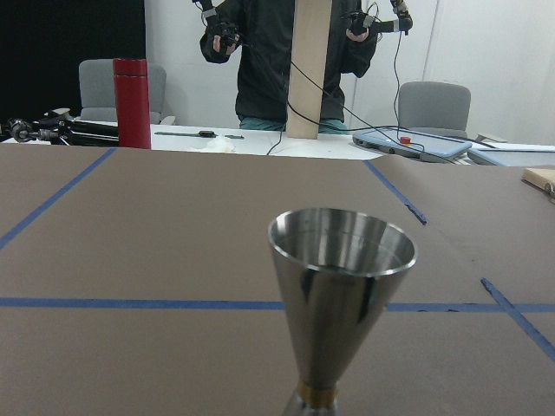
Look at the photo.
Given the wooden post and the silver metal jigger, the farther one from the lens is the wooden post.
